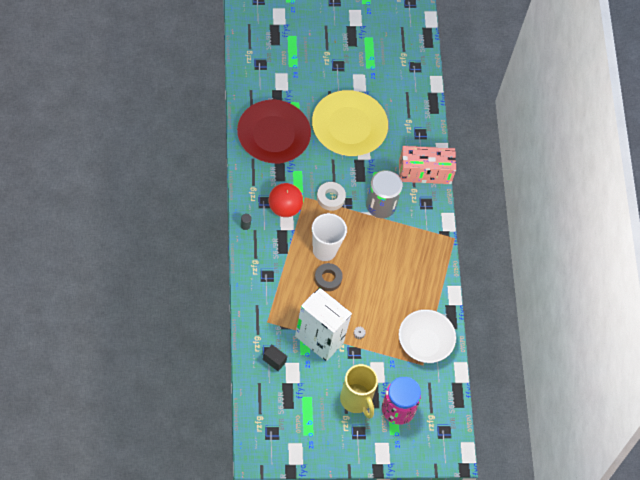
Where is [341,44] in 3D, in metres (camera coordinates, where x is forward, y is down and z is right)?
(4.281, -0.490, 0.054)

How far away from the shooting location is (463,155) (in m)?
4.870

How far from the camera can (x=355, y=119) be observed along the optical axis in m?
4.180

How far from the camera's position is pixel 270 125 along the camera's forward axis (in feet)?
13.612

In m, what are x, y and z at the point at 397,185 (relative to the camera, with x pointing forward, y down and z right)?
(3.984, -0.127, 0.181)

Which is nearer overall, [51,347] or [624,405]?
[624,405]

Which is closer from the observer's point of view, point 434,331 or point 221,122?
point 434,331

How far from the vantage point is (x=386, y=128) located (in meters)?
4.163

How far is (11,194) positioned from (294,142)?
0.959m

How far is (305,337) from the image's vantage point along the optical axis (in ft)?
12.687

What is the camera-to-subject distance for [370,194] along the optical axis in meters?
4.006

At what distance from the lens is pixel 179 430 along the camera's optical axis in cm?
441.1

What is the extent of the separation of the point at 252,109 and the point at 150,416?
34.04 inches

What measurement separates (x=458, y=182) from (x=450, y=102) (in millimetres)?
264

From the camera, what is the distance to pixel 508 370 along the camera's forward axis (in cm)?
457.8

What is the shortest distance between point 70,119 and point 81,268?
0.467 metres

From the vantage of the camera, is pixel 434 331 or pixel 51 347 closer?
pixel 434 331
